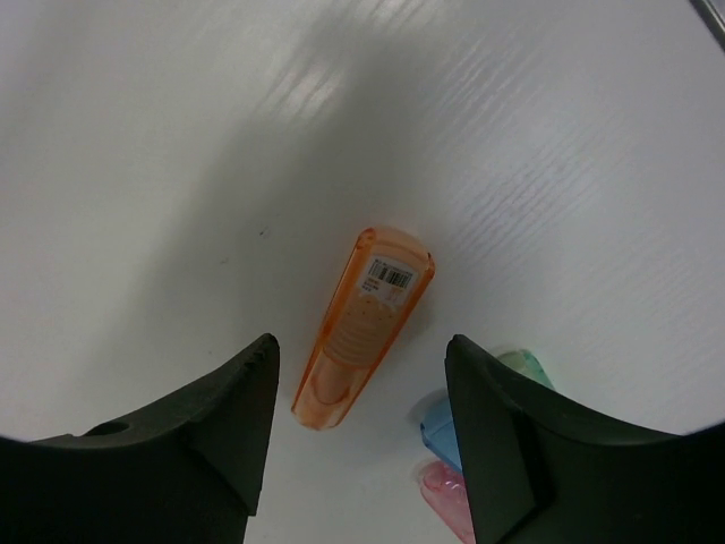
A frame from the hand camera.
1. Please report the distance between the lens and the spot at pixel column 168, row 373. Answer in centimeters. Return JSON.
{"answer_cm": 17.2}
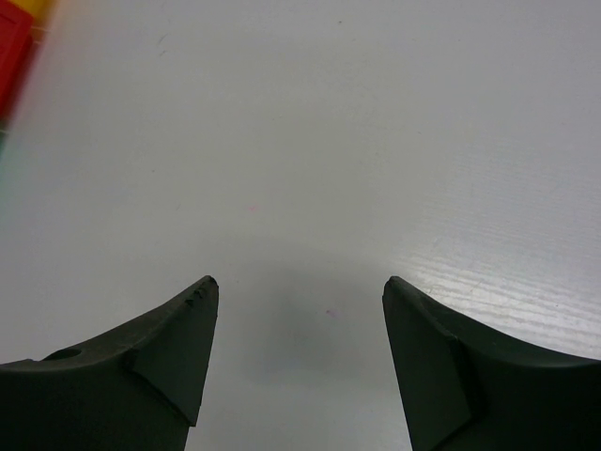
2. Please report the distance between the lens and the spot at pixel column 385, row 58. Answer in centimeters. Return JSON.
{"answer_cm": 30.0}
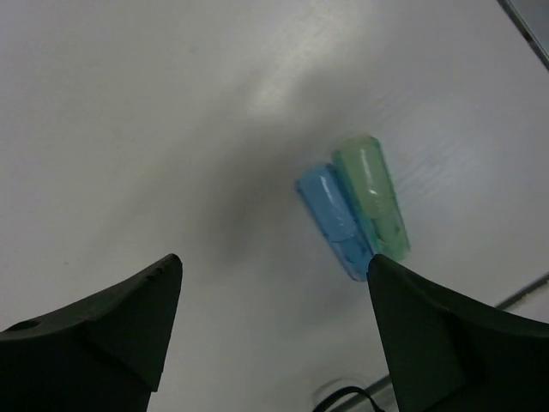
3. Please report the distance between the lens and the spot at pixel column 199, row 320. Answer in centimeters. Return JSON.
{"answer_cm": 26.0}
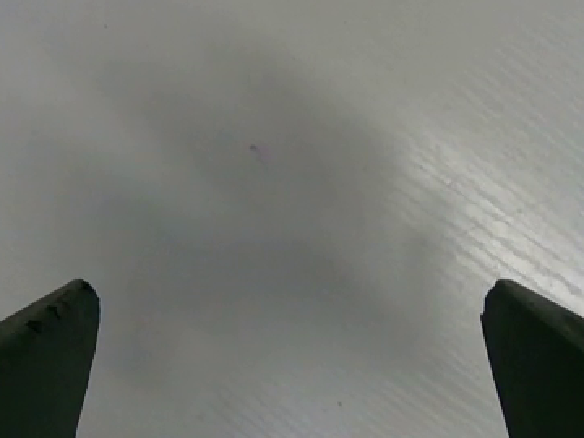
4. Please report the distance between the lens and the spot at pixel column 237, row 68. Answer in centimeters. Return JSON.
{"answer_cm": 25.3}
